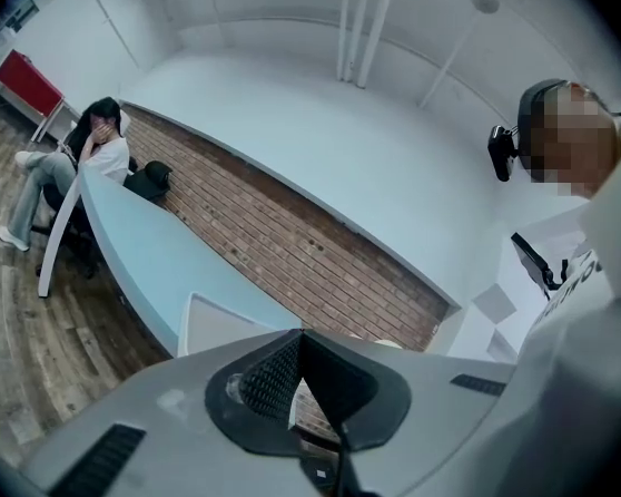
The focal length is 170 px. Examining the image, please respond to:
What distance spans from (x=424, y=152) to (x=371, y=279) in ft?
3.758

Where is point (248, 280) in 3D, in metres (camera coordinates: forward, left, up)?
(1.034, 0.398, -0.207)

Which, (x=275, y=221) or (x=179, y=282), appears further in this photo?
(x=275, y=221)

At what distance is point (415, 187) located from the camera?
1.082 meters

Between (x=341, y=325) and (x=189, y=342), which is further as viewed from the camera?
(x=341, y=325)

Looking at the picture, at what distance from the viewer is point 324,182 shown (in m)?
1.048

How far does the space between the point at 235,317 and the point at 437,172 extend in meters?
1.640

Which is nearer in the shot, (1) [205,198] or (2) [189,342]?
(2) [189,342]

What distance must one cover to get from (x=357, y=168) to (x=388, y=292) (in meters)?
0.870

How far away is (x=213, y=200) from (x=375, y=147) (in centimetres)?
128.9

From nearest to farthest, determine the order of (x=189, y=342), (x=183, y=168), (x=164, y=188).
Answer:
(x=189, y=342)
(x=164, y=188)
(x=183, y=168)

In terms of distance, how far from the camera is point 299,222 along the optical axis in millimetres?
1136

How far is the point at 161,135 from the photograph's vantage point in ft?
4.040

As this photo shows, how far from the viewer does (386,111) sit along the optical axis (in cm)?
122.2

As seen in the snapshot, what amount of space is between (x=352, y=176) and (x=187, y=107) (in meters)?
1.788

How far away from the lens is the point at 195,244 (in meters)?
0.836

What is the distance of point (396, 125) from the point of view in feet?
3.915

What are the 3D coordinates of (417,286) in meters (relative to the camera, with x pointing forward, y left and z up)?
(1.099, -0.777, -0.275)

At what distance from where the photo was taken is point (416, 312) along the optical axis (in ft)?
3.493

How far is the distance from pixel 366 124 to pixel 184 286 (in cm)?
159.2

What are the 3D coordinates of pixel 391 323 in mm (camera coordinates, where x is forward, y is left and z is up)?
(1044, -556, -511)

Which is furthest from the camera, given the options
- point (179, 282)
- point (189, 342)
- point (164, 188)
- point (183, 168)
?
point (183, 168)

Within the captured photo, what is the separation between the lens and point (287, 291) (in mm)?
1048
